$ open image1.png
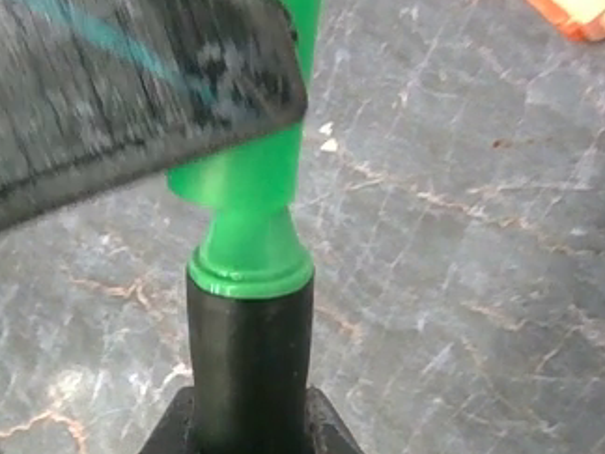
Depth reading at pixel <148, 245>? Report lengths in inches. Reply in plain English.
Roughly 13.2 inches from the viewpoint.
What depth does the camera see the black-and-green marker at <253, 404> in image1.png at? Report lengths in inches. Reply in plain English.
About 4.0 inches from the camera.
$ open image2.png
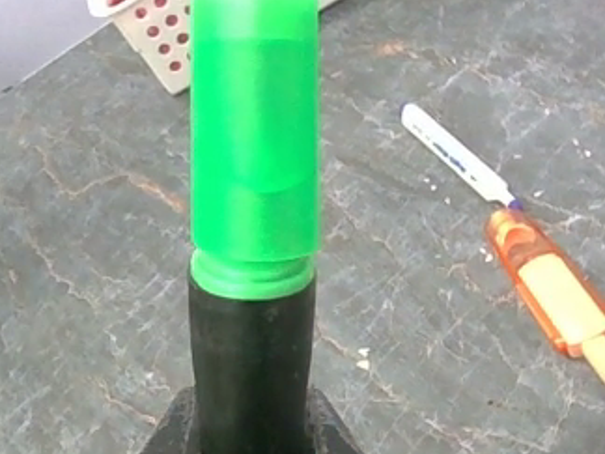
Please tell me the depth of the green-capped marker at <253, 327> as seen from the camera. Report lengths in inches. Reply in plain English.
Looks like 3.8 inches.
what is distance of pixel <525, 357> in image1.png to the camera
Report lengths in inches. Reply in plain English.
Roughly 8.7 inches.
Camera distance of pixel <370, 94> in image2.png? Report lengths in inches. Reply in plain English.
I'd say 20.1 inches.
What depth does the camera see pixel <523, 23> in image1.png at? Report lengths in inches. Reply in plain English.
I'd say 10.1 inches.
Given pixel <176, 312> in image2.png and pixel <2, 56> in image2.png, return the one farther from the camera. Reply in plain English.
Pixel <2, 56> in image2.png, it's more distant.
